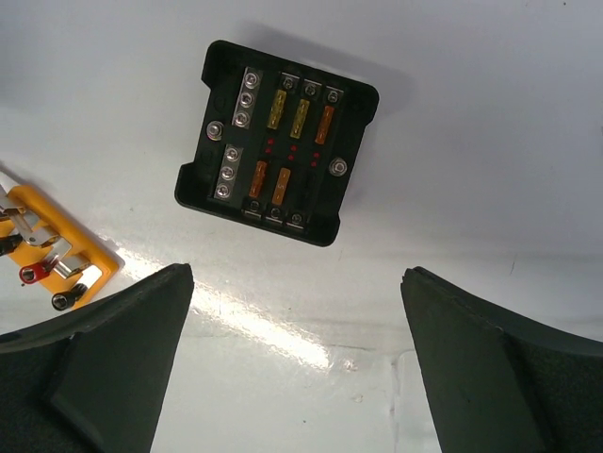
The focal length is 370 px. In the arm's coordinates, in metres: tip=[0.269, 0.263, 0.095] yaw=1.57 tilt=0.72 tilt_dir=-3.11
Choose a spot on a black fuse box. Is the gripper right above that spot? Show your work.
Black fuse box: at (285, 122)
Where the gripper would land: (296, 247)
Error right in the image ≈ -0.006 m
Error up in the image ≈ 0.065 m
Image right, in the arm's axes = (cos(yaw), sin(yaw)) = (cos(1.57), sin(1.57)) = (0.001, 1.000)
Image up, in the arm's axes = (-sin(yaw), cos(yaw)) = (-1.000, 0.001)
Move = error right × image right + error up × image up = -0.006 × (0.001, 1.000) + 0.065 × (-1.000, 0.001) = (-0.065, -0.006) m
New position = tip + move = (0.269, 0.263) + (-0.065, -0.006) = (0.204, 0.257) m
Length of the move = √((-0.065)² + (-0.006)²) = 0.065 m
Lined up (within 0.02 m)? 0.065 ≥ 0.02, so no
